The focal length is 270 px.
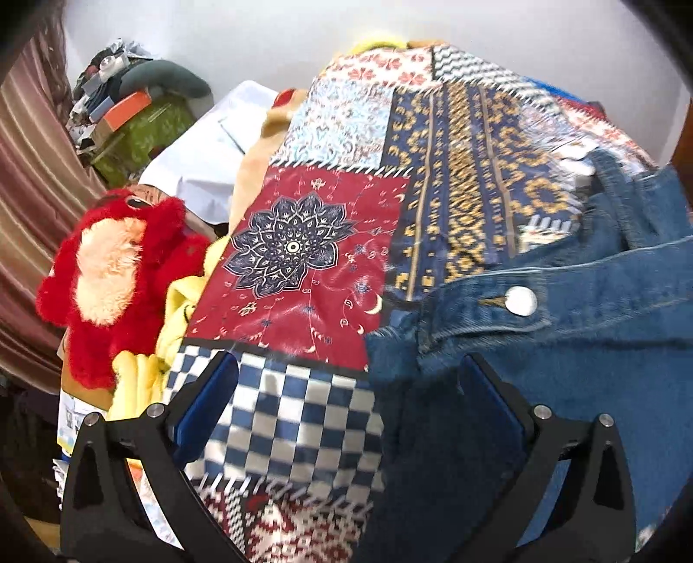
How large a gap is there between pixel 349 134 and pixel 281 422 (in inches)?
11.51

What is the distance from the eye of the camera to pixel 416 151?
0.253 m

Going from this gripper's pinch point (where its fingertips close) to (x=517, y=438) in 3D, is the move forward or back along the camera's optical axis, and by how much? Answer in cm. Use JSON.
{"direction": "back", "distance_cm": 7.5}

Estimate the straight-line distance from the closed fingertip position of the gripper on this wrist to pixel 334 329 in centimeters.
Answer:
3.2

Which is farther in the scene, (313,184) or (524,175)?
(313,184)

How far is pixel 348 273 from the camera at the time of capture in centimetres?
18.0

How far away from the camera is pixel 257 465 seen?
0.434ft

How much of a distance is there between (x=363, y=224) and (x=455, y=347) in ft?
0.372

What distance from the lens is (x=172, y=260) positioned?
0.277 metres

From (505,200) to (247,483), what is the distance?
10.75 inches

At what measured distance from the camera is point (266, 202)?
9.54 inches

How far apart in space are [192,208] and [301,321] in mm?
301

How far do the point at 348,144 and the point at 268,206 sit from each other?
117mm

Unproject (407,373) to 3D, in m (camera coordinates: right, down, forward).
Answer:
(0.033, 0.052, 0.139)

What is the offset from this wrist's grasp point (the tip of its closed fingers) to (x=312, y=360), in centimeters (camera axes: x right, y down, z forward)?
(-2.1, 1.4, 2.4)

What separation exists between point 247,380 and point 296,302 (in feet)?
0.195

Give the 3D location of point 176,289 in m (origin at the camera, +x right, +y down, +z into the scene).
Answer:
(-0.187, 0.012, 0.247)

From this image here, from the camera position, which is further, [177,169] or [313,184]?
[177,169]

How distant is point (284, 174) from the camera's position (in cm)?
26.1

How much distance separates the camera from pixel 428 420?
0.124 meters

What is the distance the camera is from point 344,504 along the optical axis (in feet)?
0.426

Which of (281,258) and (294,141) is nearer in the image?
(281,258)

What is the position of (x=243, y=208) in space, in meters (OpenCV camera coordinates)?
(-0.107, -0.072, 0.250)

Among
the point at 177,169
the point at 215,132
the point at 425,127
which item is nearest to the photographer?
the point at 425,127

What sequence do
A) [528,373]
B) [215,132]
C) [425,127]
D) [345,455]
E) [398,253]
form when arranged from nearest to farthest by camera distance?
[528,373] < [345,455] < [398,253] < [425,127] < [215,132]

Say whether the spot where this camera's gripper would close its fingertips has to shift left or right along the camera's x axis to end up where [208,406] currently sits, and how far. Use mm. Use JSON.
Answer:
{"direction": "left", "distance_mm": 48}

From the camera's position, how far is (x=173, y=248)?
288 millimetres
